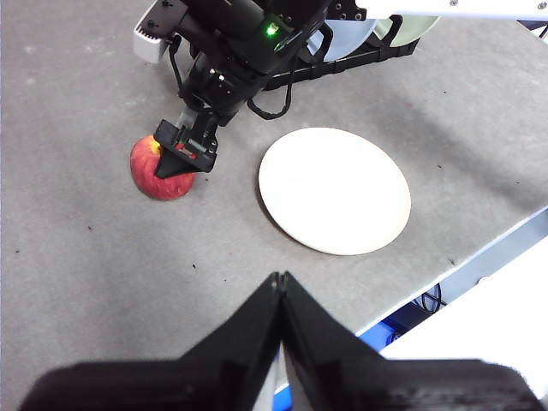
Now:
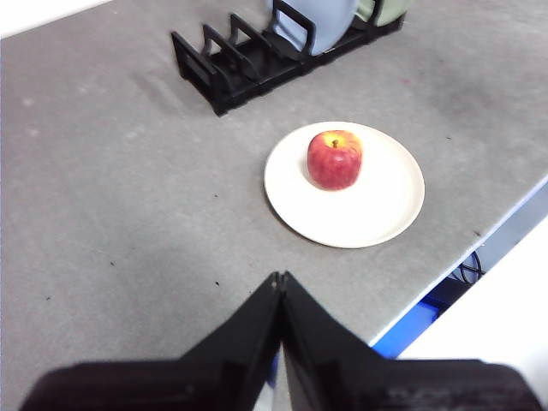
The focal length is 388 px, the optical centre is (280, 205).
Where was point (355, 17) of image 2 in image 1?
[372, 34]
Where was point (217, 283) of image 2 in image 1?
[193, 266]
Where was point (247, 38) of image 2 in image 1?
hidden
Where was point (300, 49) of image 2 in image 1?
[313, 52]
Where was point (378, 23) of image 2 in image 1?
[391, 43]
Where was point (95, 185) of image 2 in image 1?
[85, 146]
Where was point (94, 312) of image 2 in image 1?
[63, 273]
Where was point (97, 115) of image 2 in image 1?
[98, 76]
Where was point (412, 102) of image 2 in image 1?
[411, 125]
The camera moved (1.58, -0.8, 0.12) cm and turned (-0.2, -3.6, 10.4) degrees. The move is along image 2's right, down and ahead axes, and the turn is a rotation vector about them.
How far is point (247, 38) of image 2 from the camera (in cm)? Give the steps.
In image 1: hidden, so can't triangulate
Estimated depth ≈ 68.2 cm
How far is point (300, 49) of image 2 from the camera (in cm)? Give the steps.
In image 1: (313, 52)
Lens distortion: small
Without the rotation = (313, 52) rotated by (0.2, 3.6, -10.4) degrees = (309, 44)
Disparity in x = 309 - 300 = 9 px, too small to triangulate
Estimated depth ≈ 64.1 cm
